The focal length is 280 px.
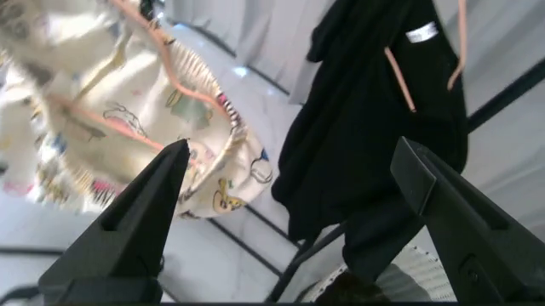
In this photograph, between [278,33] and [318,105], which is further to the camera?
[278,33]

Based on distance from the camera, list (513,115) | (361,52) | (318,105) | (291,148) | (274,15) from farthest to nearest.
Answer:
(274,15), (513,115), (291,148), (318,105), (361,52)

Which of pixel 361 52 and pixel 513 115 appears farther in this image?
pixel 513 115

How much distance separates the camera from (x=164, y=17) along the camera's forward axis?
173.2cm

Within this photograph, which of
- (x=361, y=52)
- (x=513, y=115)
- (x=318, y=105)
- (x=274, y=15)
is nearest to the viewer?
(x=361, y=52)

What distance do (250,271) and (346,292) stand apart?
0.369m

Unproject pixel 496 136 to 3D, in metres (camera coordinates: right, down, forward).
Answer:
(0.943, -0.072, 1.140)

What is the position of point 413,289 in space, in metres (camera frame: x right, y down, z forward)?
(0.476, 0.453, 0.910)

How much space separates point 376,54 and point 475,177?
3.967ft

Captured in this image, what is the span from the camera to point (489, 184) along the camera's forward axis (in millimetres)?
1266

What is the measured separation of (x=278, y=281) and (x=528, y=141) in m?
1.127

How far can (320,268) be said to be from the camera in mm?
1175

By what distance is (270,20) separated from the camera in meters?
1.454

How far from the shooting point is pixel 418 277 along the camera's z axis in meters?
0.876

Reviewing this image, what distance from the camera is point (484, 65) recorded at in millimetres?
977

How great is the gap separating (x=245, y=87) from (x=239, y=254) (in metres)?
0.931

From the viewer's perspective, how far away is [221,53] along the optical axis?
1695 millimetres

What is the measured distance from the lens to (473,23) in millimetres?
927

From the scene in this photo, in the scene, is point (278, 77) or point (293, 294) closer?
point (293, 294)

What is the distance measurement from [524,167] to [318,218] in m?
1.070

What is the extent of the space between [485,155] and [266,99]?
3.582ft

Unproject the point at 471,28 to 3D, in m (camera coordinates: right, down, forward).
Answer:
(0.687, -0.429, 0.932)

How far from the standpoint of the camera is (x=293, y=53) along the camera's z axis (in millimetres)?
1471
